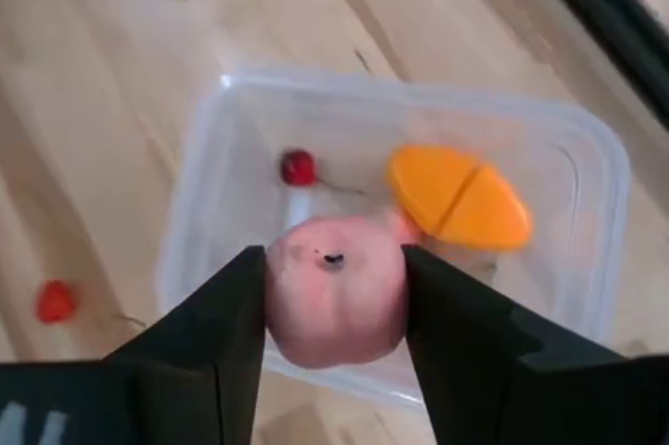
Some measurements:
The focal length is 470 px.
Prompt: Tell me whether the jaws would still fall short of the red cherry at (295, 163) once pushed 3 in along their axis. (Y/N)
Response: Y

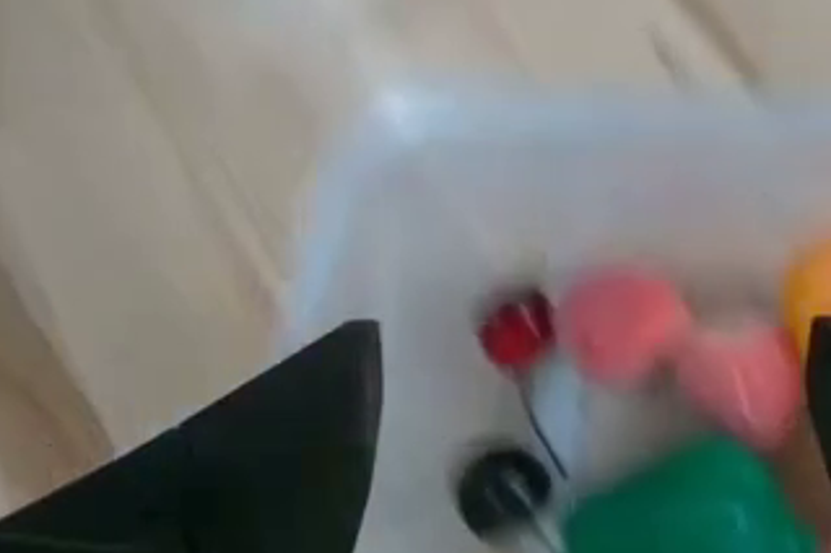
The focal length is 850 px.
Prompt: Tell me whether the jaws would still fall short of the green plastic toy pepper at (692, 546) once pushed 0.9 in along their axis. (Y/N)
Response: Y

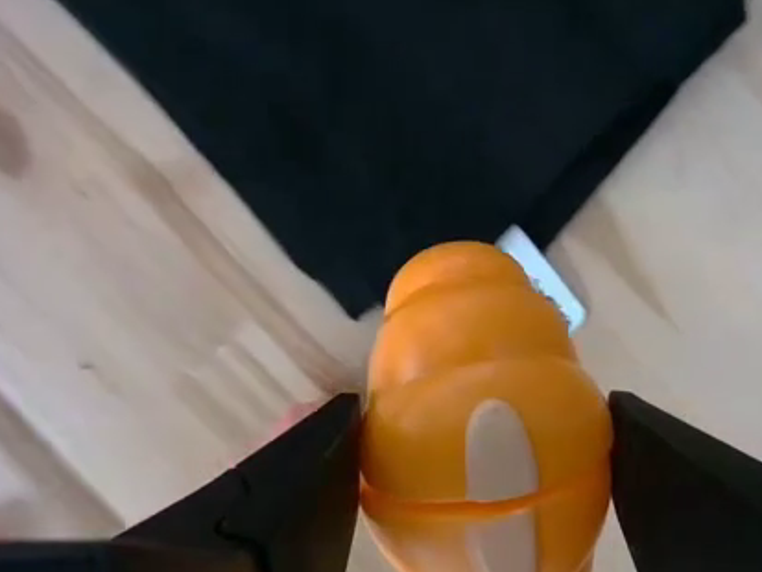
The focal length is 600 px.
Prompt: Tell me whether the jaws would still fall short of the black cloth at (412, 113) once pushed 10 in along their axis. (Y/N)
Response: N

